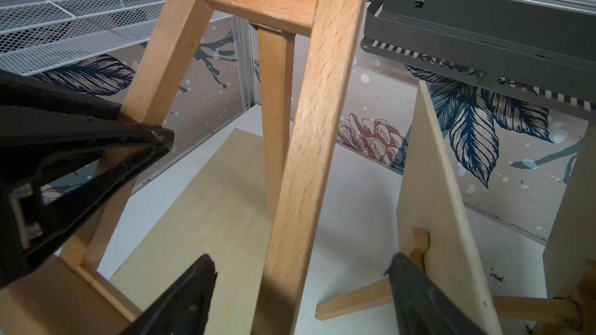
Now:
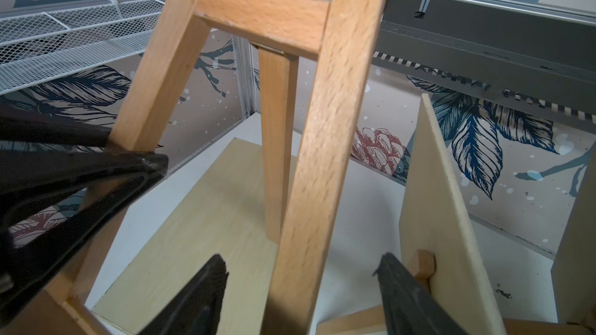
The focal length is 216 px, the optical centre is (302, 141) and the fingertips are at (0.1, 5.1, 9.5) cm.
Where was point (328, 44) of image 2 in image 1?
[319, 18]
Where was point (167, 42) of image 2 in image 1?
[174, 22]
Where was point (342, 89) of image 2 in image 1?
[332, 57]
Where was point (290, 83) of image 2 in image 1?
[287, 62]
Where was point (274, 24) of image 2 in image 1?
[272, 3]
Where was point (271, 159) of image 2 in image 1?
[271, 146]
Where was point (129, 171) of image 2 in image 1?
[139, 141]
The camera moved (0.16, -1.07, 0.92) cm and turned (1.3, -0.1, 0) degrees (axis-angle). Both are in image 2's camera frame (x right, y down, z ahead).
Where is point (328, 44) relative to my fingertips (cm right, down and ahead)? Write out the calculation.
Match in image 1: (319, 18)
Lens distortion: small, but non-square pixels can throw off triangulation
Depth by eye ~ 7.9 cm
Right of the camera ~ 0.9 cm
Down from the camera ~ -3.3 cm
From the fingertips = (right, down, depth) - fingertips = (0.9, -3.3, 7.9) - (0.1, 5.1, 9.5) = (0.8, -8.4, -1.6) cm
Is that point where the fingertips would close? no
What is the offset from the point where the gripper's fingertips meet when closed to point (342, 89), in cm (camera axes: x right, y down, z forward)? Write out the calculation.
Match in image 1: (332, 57)
Lens distortion: small, but non-square pixels can throw off triangulation
Depth by eye ~ 7.8 cm
Right of the camera = (x - centre x) * depth / focal length = (342 - 302) * 7.8 / 216 = 1.4 cm
Down from the camera = (y - centre y) * depth / focal length = (89 - 141) * 7.8 / 216 = -1.9 cm
From the fingertips = (right, down, depth) - fingertips = (1.4, -1.9, 7.8) - (0.1, 5.1, 9.5) = (1.3, -7.0, -1.7) cm
Is that point where the fingertips would close? no
